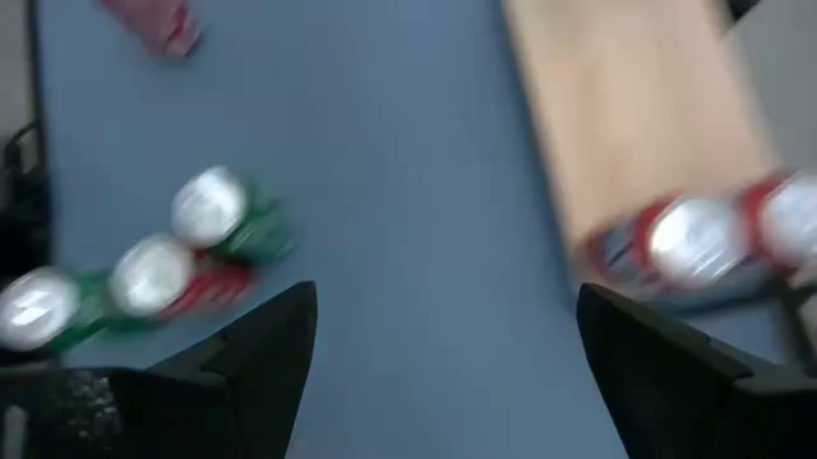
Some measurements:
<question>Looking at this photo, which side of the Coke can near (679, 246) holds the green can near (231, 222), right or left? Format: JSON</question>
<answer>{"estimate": "left"}</answer>
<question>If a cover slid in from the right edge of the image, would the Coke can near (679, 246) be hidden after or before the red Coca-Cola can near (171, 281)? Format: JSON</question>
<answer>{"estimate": "before"}</answer>
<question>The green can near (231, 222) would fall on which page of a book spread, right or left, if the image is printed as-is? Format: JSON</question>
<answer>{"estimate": "left"}</answer>
